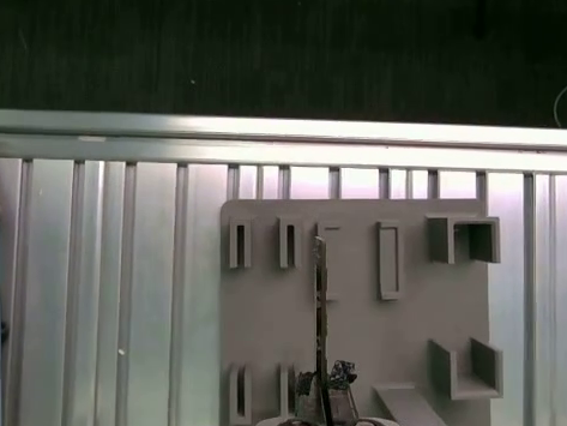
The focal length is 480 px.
The estimated depth of point 285,316 from the camera is 36.5 cm.
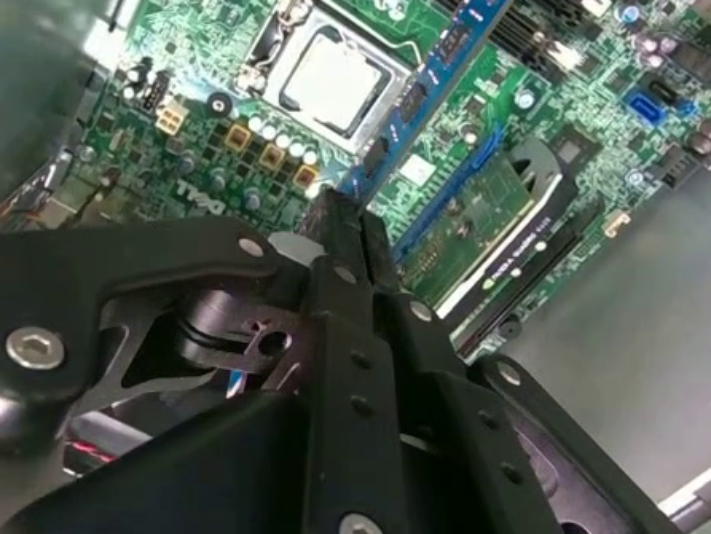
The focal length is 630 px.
The estimated depth of point 26,83 from the camera is 20.6 cm.
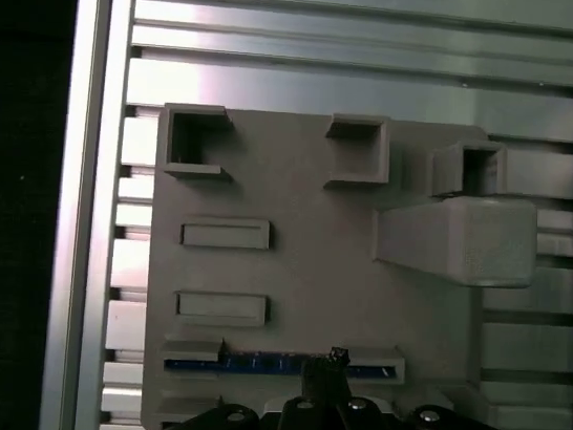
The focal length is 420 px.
The estimated depth of point 428,88 from the camera is 27.8 cm.
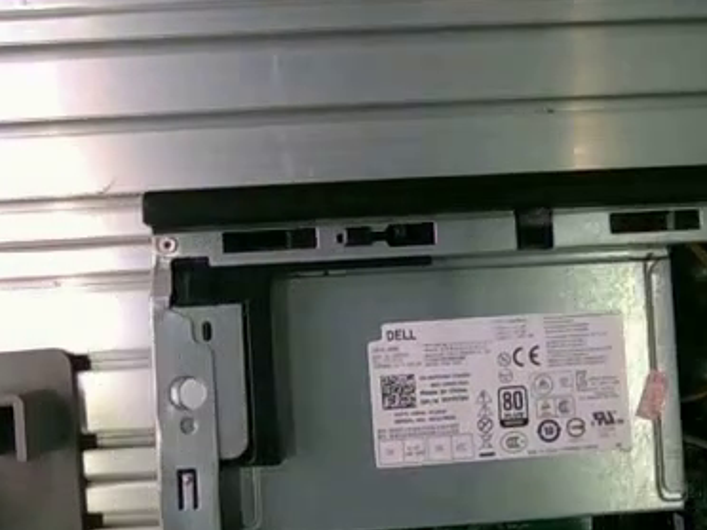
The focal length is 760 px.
The estimated depth of point 626,449 from the camera is 22.5 cm.
